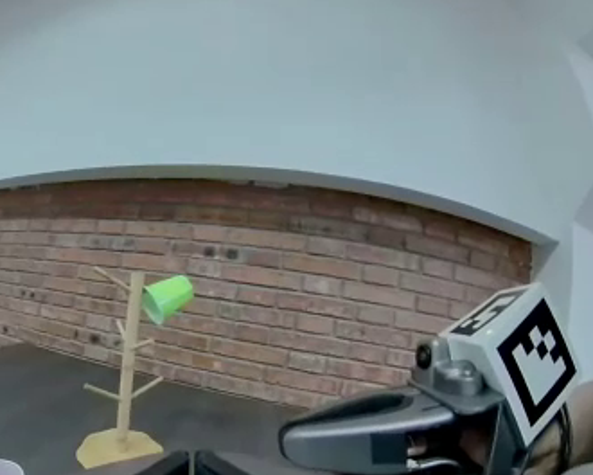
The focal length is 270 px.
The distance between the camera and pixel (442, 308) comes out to 89.8 centimeters.
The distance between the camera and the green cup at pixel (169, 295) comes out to 39.4 centimeters.
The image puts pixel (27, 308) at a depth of 70.9 centimeters.
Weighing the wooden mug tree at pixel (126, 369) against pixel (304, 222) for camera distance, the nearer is the wooden mug tree at pixel (126, 369).
